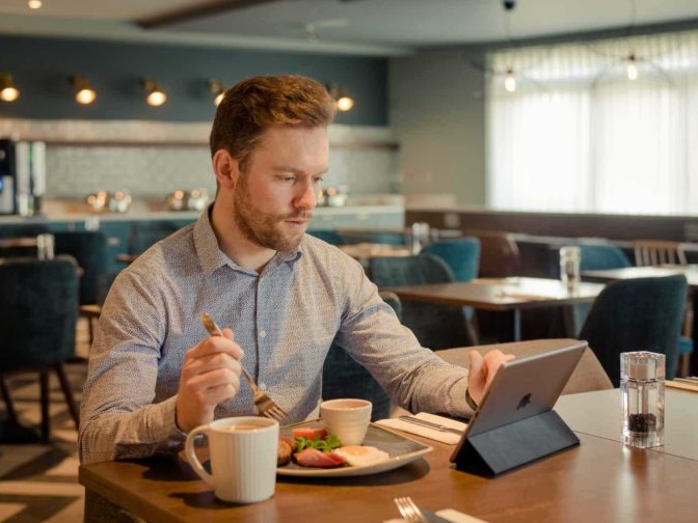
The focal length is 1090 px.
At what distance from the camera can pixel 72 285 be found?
16.1 feet

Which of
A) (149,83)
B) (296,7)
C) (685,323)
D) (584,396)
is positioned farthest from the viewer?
(149,83)

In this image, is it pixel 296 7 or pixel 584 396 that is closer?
pixel 584 396

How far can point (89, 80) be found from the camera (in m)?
11.4

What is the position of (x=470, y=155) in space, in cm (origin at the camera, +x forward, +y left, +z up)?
(1275, -141, 124)

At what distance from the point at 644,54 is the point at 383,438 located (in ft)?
32.9

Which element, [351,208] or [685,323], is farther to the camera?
[351,208]

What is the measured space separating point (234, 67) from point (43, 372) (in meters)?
8.00

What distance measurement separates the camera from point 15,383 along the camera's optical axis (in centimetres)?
679

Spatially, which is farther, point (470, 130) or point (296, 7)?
point (470, 130)

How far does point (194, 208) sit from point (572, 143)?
4.06 m

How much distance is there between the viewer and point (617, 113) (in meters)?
11.2

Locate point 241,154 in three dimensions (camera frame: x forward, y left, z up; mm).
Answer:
(1948, 192, 192)

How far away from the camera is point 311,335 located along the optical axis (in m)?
2.08

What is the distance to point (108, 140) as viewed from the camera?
11486mm

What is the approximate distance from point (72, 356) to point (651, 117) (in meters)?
7.51

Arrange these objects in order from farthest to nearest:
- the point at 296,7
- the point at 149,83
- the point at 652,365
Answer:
the point at 149,83
the point at 296,7
the point at 652,365

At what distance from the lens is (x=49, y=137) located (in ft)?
36.7

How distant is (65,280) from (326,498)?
3641 millimetres

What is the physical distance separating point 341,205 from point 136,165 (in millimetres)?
2313

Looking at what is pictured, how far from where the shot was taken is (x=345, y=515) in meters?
1.38

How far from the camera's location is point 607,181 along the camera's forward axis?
11.3 m

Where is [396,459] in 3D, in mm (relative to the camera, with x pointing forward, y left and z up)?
(1565, -68, -283)
